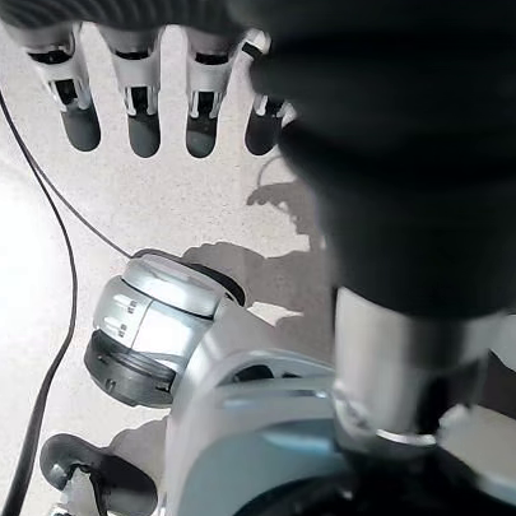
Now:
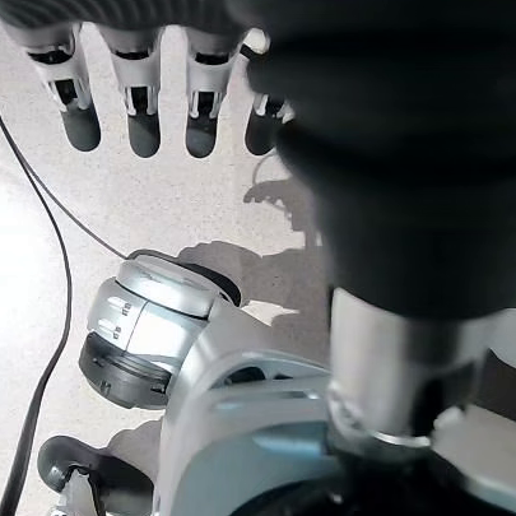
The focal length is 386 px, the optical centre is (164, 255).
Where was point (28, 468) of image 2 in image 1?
[33, 464]
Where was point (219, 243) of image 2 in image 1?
[224, 244]
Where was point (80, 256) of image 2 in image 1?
[86, 255]
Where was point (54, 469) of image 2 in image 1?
[56, 467]
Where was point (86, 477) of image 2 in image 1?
[87, 475]
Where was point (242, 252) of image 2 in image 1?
[247, 254]
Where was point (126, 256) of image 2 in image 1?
[131, 255]
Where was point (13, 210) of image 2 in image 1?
[20, 208]
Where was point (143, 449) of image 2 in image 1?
[145, 448]
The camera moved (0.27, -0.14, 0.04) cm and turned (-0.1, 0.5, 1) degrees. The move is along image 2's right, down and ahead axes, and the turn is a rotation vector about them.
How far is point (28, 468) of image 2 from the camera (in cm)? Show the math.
Same point in image 1: (33, 464)
Lens distortion: small
Without the rotation = (33, 464) rotated by (0.1, -0.5, -1) degrees = (33, 466)
Parallax in x = 33 - 28 = 5 px, too small to triangulate
Depth: about 57.0 cm
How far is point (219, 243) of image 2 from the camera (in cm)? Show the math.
Same point in image 1: (224, 244)
Lens distortion: small
Without the rotation = (224, 244) rotated by (0.1, -0.5, -1) degrees = (220, 242)
Parallax in x = 220 - 219 = 1 px, too small to triangulate
Depth: about 60.1 cm
